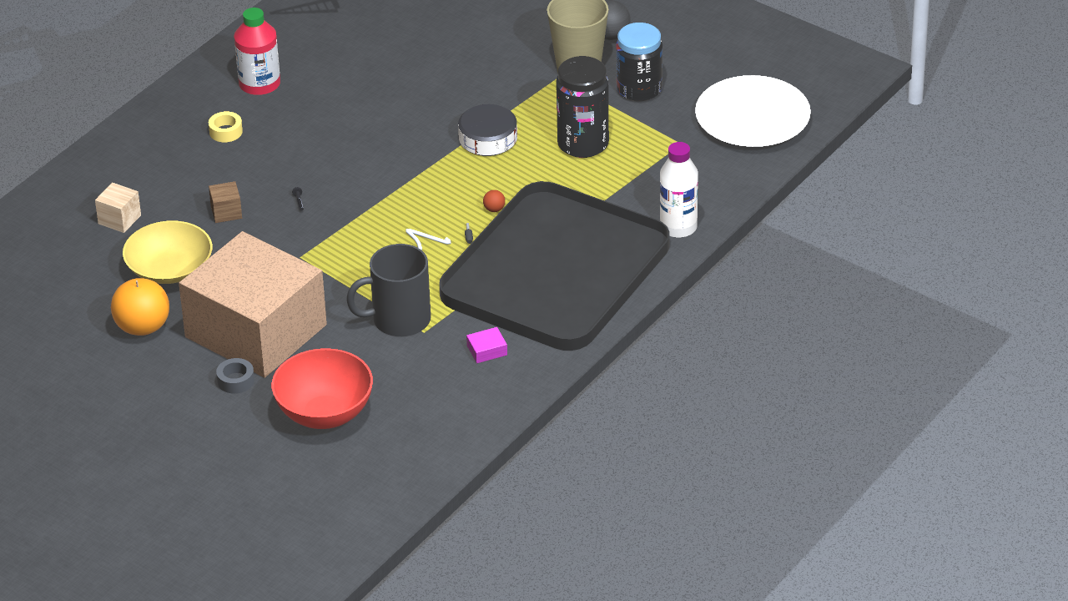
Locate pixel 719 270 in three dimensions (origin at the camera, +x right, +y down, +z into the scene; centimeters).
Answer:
(33.2, -5.3, 612.8)

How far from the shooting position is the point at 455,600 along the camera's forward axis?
5.533 m

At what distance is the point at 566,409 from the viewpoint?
5.865 metres

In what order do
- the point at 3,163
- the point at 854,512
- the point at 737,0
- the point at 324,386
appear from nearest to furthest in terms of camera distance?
the point at 324,386, the point at 737,0, the point at 854,512, the point at 3,163

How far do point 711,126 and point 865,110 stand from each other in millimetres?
235

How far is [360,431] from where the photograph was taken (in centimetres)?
451.5

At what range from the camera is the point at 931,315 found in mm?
6025

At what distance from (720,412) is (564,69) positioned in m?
1.145

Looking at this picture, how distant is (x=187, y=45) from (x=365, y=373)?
225.0 centimetres

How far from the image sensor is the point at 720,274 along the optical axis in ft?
20.081

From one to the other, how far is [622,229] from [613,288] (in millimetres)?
127

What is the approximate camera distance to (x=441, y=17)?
519.6cm

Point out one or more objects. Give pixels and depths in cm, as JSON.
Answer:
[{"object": "bowl", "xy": [167, 250], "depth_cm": 479.4}]

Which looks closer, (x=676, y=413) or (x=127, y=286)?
(x=127, y=286)

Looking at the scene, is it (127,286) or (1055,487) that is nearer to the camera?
(127,286)

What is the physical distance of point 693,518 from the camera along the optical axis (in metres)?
5.661

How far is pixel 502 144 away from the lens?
4.930 meters

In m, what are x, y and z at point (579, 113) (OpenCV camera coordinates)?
(0.065, -0.267, 4.872)
